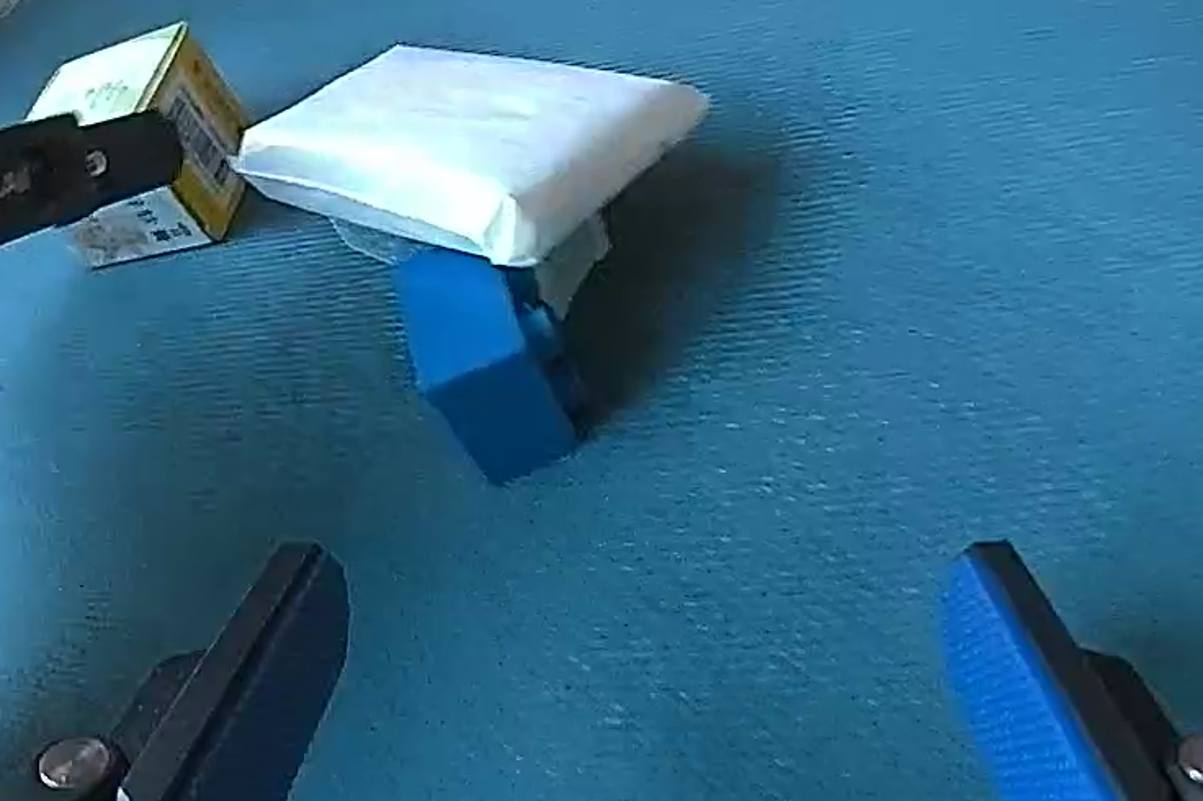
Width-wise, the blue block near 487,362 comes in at 2.6 cm.
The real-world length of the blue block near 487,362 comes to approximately 4.1 cm.
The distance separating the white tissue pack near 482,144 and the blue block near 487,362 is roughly 3.9 cm.
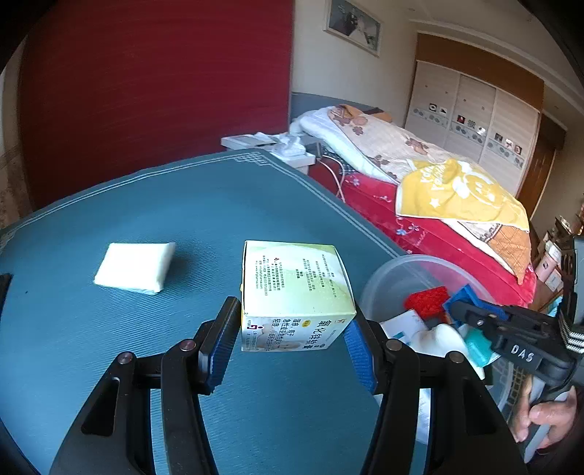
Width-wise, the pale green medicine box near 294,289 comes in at 4.9 cm.
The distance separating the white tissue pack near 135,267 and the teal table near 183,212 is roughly 15.9 cm.
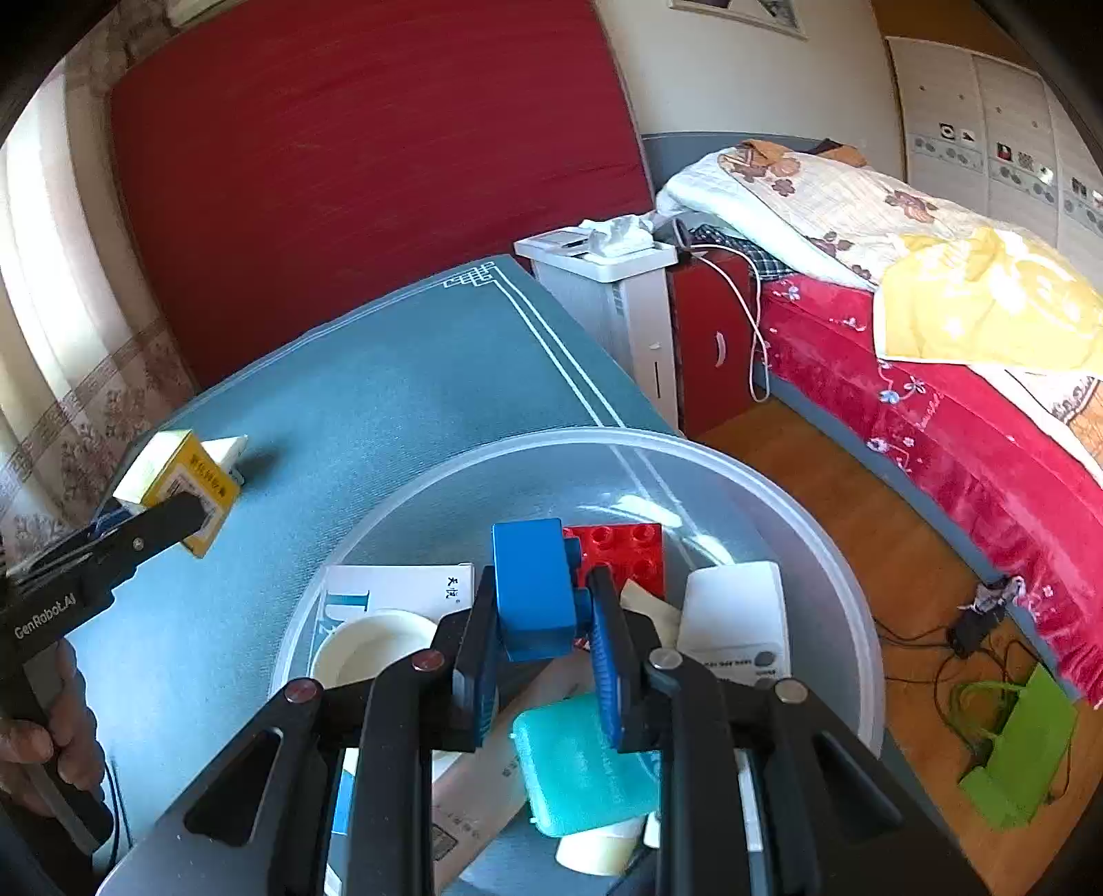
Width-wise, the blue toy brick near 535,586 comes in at 2.0 cm.
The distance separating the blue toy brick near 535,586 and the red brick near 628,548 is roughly 6.5 cm.
